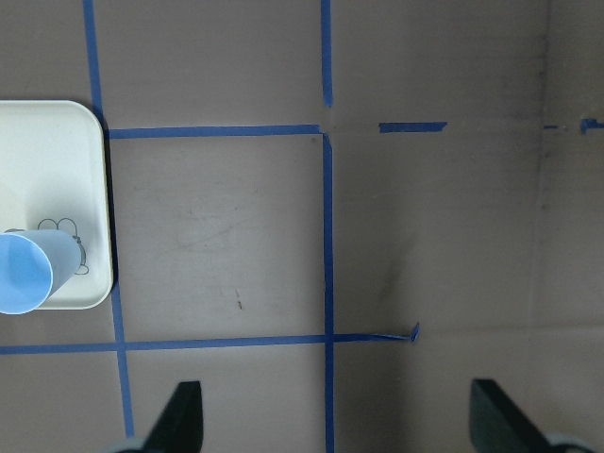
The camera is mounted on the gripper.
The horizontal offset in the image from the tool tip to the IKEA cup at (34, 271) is 29.5 cm to the left.
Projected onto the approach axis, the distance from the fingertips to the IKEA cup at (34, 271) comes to 29.6 cm.
